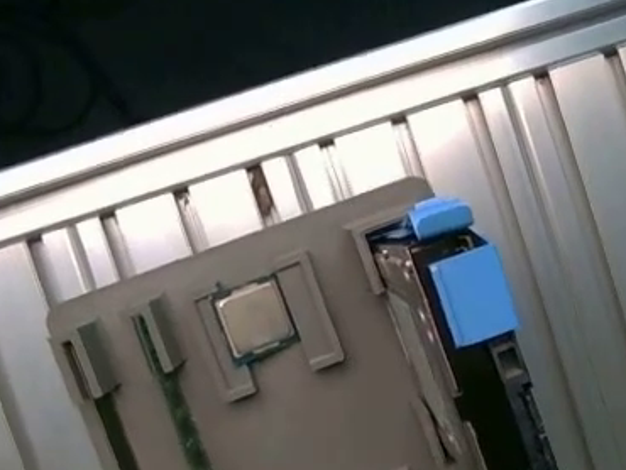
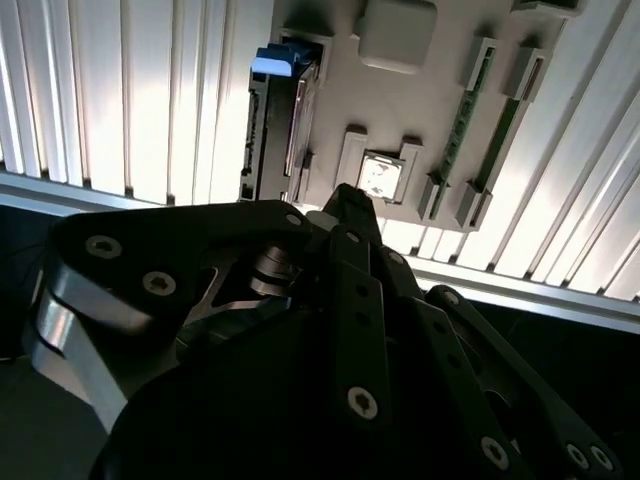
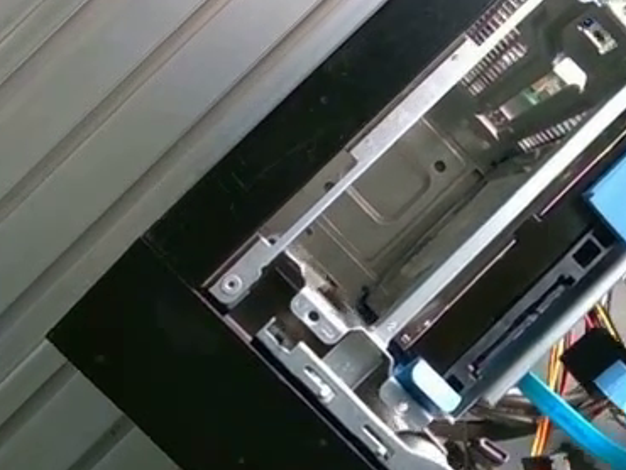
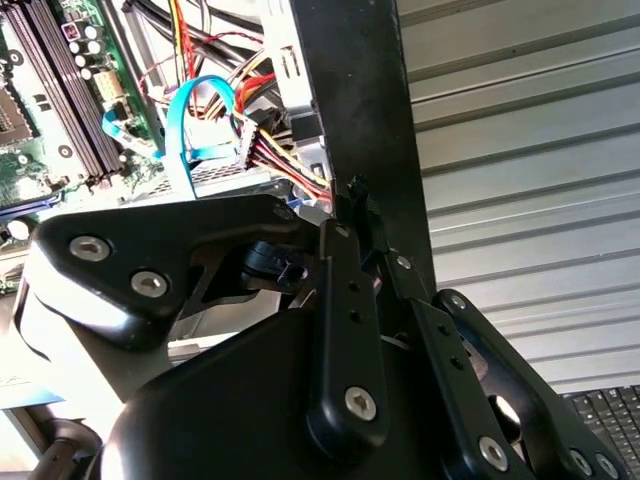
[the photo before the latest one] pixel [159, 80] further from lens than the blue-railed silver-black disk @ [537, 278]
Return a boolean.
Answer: True
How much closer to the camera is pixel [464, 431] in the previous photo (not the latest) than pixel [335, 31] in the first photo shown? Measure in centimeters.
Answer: 86.7
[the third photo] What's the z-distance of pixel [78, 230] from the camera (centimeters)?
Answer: 34.5
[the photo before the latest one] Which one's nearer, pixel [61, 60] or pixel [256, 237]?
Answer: pixel [256, 237]
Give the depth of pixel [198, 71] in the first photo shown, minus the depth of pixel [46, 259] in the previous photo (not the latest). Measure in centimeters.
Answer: 80.1
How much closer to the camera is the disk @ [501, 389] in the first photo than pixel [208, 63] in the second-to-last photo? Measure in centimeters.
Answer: 15.1
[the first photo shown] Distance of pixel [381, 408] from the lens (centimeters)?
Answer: 34.1
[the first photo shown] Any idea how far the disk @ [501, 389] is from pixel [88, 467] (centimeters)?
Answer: 24.8
